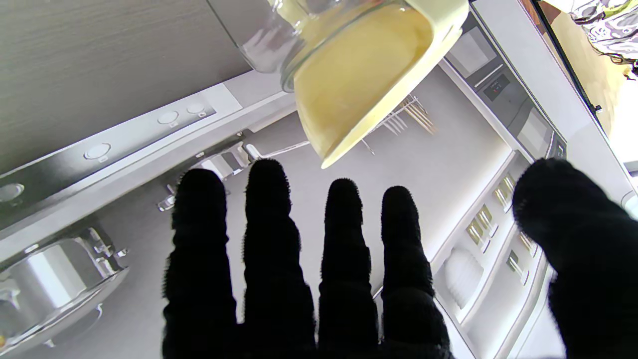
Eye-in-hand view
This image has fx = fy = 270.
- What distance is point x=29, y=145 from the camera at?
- 0.314 meters
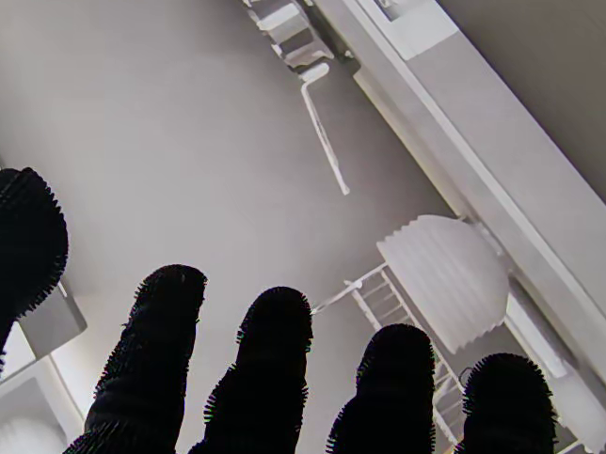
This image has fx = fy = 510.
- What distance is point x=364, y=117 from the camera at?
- 0.481 meters
